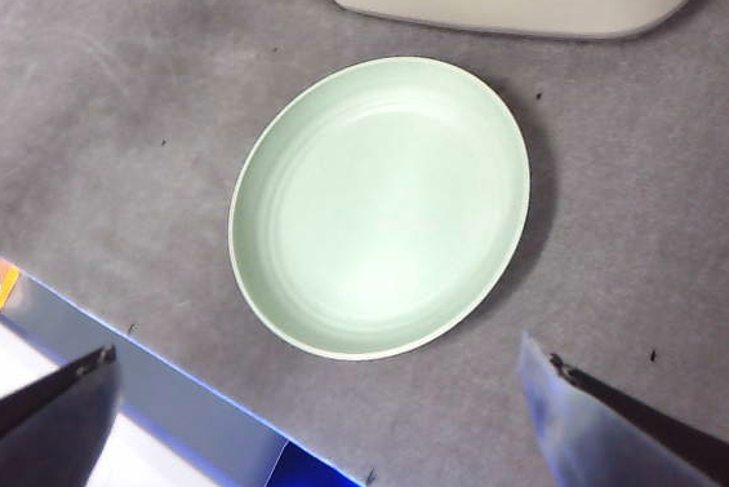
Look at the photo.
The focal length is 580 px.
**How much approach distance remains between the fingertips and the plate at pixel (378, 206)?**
24.9 cm along the approach axis.

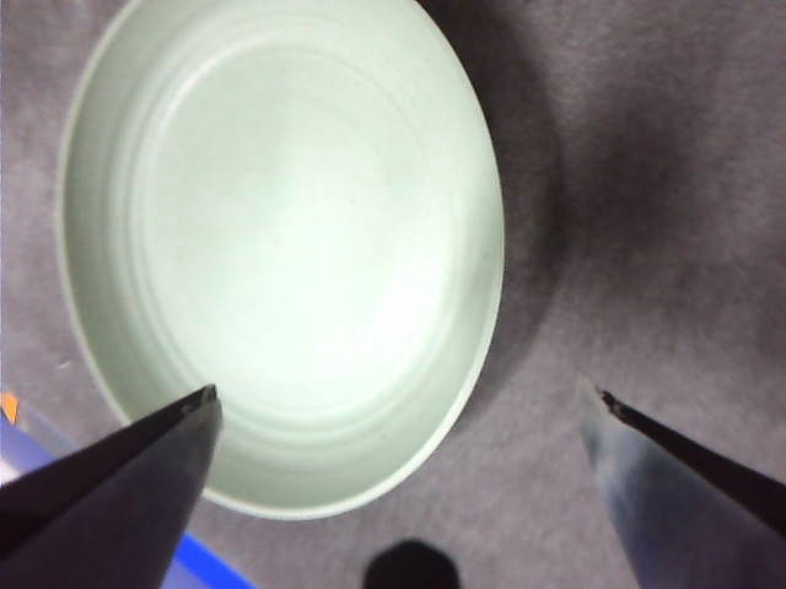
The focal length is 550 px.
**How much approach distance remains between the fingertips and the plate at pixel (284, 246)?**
9.1 cm along the approach axis.

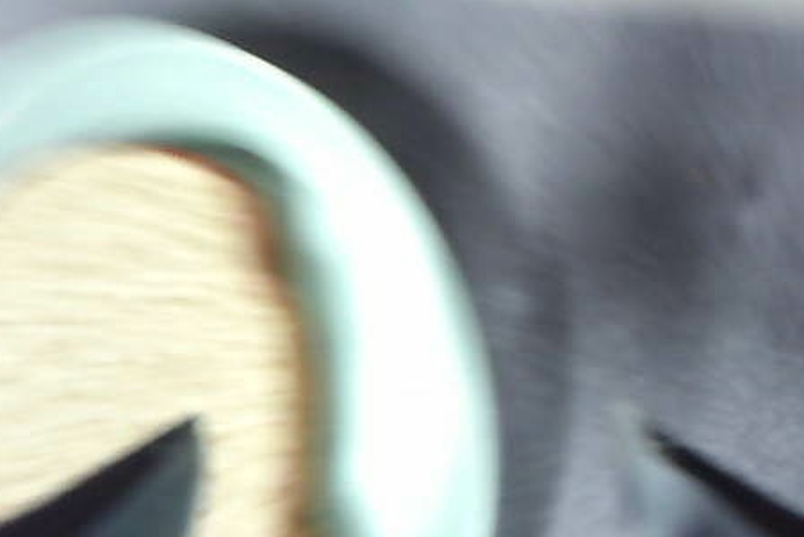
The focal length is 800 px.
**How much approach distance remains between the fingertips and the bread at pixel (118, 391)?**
6.1 cm along the approach axis.

